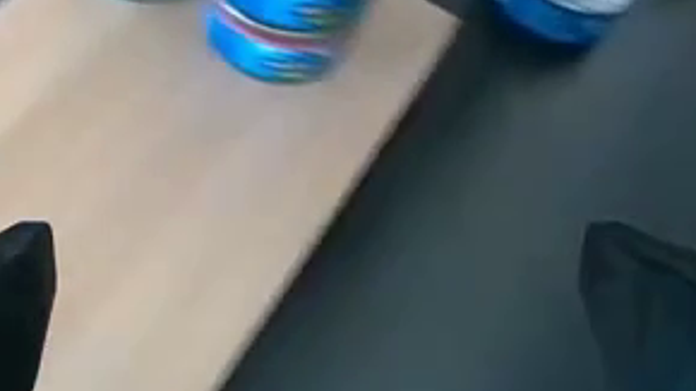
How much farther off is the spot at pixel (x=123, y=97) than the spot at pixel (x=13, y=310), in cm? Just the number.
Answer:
27.1
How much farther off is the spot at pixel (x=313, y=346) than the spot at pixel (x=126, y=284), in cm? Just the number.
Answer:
4.9
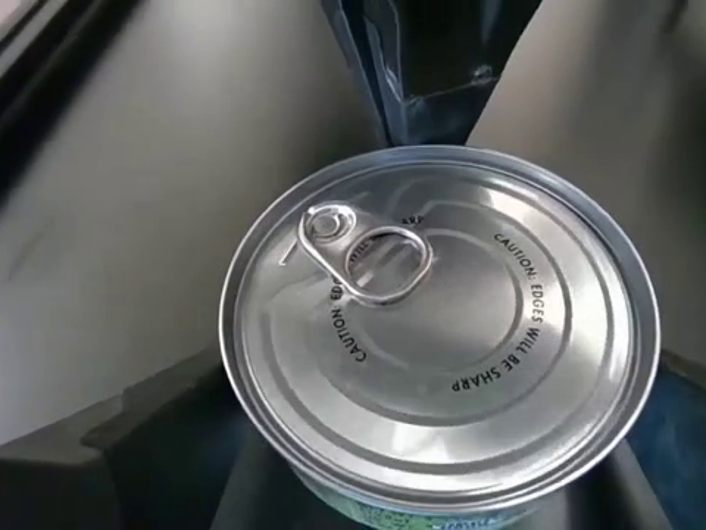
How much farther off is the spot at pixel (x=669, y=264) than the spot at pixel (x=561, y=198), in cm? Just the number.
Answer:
4.1
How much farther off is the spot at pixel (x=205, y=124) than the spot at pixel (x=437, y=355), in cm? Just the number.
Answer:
11.8
